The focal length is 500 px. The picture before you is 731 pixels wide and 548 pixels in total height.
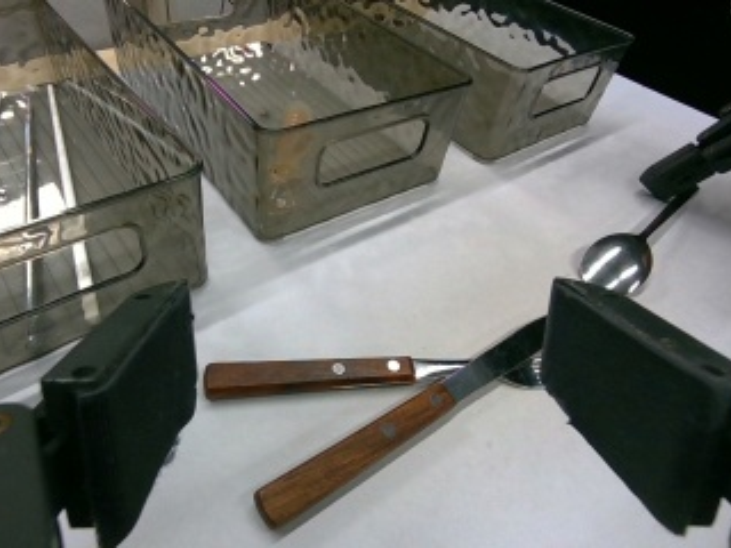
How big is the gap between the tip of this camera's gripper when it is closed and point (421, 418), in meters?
0.123

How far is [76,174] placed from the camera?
308 mm

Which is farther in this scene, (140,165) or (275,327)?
(140,165)

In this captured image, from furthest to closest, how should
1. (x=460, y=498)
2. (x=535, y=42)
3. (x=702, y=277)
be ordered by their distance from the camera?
(x=535, y=42)
(x=702, y=277)
(x=460, y=498)

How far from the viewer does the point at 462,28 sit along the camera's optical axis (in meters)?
0.533

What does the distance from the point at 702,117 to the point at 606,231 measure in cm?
25.9

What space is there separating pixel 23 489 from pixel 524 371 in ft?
0.784

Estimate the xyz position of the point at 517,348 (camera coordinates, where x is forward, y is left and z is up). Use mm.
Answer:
(262, -78, -38)

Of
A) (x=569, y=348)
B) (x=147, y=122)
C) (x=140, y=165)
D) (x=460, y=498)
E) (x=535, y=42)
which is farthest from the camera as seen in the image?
(x=535, y=42)

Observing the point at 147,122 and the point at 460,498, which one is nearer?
the point at 460,498

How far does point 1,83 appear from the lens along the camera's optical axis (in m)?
0.355

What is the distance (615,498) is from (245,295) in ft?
0.649

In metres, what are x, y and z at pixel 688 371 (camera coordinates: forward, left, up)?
(0.070, -0.044, -0.013)

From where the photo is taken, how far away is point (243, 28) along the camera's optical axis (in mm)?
465

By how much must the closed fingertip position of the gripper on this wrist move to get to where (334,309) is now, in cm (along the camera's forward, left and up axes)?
(15.5, 1.9, -1.1)

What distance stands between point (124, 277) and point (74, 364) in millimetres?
172

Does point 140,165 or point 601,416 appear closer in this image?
point 601,416

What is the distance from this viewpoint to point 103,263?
260 millimetres

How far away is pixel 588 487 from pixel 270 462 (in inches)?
5.44

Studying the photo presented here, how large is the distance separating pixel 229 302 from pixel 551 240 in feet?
0.705

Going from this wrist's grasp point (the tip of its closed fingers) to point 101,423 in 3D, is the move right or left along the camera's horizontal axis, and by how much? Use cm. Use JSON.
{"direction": "left", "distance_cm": 3.6}

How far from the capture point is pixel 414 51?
0.343 m

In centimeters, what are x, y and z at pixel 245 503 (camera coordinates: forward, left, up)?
(19.2, 4.7, -9.1)

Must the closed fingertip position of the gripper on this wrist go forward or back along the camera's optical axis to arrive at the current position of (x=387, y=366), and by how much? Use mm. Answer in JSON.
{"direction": "forward", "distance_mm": 123}

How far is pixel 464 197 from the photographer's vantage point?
0.359 metres

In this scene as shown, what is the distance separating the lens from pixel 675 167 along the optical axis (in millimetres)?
371

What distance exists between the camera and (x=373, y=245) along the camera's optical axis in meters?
0.310
